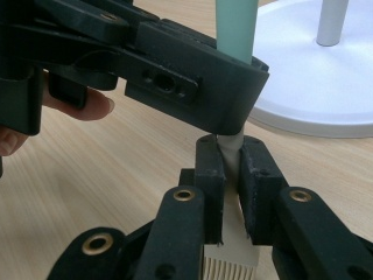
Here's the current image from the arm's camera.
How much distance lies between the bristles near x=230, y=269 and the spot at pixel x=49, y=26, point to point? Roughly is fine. 10 cm
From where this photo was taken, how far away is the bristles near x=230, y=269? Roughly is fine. 9 cm
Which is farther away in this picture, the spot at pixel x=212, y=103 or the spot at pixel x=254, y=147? The spot at pixel x=254, y=147
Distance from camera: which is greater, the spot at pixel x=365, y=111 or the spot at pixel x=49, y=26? The spot at pixel x=365, y=111
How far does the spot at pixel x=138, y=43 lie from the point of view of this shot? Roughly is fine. 7 cm
